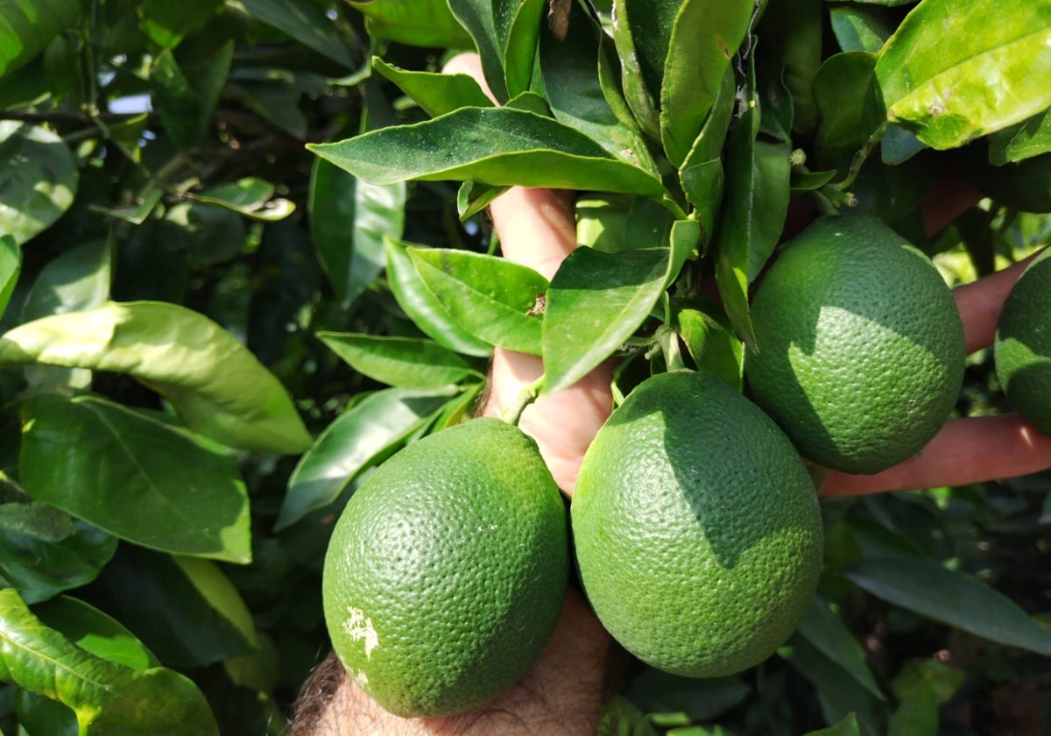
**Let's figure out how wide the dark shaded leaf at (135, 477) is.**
About 3.8 centimeters across.

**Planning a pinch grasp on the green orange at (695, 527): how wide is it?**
Best guess: 6.1 centimeters.

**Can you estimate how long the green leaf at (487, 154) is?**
Around 8.2 centimeters, longest side.

